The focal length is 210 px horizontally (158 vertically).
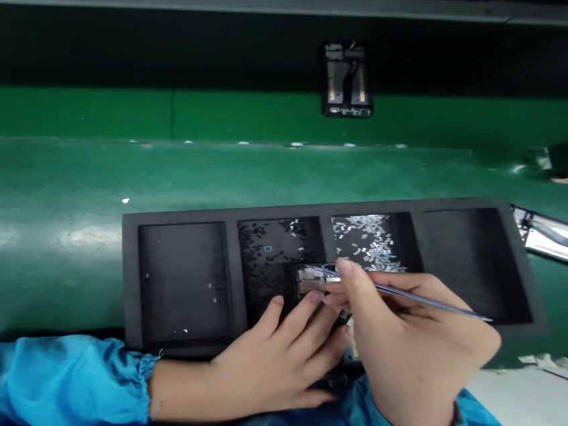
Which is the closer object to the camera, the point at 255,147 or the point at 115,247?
the point at 115,247

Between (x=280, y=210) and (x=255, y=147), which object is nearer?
(x=280, y=210)

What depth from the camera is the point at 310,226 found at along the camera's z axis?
1.034 ft

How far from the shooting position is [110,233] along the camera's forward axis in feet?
0.70

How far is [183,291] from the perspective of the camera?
0.770 ft

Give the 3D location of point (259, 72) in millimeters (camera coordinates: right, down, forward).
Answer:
(-38, -287, 348)

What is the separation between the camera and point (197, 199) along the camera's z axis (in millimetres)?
268

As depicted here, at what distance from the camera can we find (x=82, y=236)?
199 millimetres

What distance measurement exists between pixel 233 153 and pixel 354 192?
18.5 cm

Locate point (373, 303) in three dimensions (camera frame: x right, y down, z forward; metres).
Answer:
(0.065, 0.095, 0.208)

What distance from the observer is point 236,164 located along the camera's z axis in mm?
300

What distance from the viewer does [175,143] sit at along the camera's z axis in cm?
27.5

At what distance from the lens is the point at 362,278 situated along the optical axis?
0.702 feet

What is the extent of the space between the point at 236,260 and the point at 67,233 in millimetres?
221

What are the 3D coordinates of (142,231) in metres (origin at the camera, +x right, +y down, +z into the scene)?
(-0.168, 0.031, 0.224)

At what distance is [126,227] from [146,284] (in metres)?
0.10

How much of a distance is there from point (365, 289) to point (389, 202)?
177 millimetres

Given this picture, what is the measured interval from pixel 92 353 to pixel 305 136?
1.450ft

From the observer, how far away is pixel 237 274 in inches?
9.68

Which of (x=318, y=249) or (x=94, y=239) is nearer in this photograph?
(x=94, y=239)

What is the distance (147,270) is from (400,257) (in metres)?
0.33
